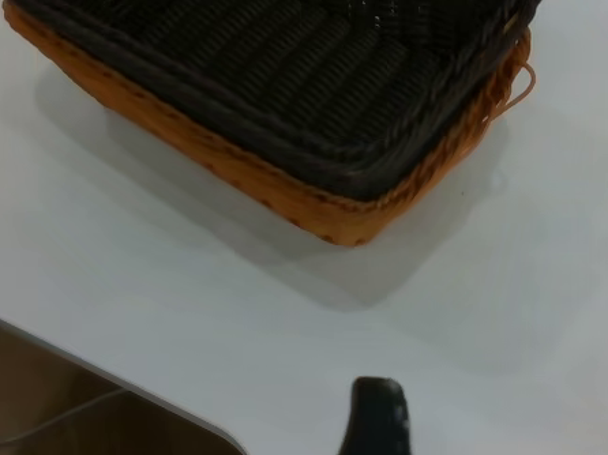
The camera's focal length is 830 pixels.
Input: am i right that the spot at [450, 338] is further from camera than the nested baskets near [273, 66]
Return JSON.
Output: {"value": false}
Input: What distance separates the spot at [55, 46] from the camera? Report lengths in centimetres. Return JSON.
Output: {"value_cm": 49.5}
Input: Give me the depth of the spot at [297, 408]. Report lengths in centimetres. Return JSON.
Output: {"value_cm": 47.8}
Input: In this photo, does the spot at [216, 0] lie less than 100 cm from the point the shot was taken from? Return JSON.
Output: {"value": true}
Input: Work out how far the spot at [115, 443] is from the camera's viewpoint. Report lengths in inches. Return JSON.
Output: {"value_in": 46.8}
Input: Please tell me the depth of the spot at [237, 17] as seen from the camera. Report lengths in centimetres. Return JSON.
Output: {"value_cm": 59.5}
